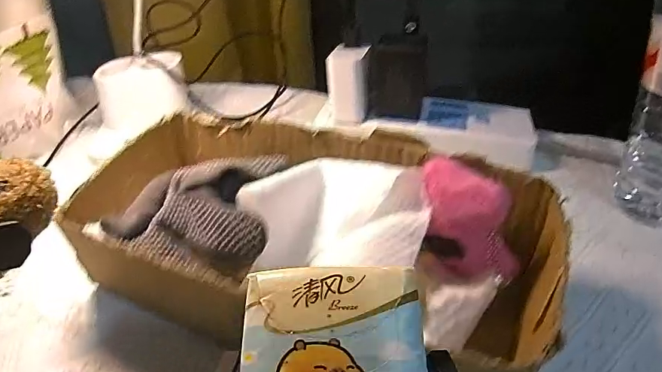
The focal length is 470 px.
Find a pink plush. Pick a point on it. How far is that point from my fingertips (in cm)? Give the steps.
Where the fingertips would meet: pixel (338, 368), depth ≈ 12.9 cm
Pink plush: pixel (473, 204), depth ≈ 21.3 cm
Forward = object depth - fingertip depth = 21.3 - 12.9 = 8.4 cm
Right of the fingertips ≈ 6.5 cm
Down from the fingertips ≈ -5.3 cm
Total distance = √(forward² + right² + down²) = √(8.4² + 6.5² + (-5.3)²) = 11.9 cm
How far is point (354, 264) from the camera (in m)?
0.21
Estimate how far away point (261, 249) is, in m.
0.22
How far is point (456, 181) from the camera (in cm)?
21.9
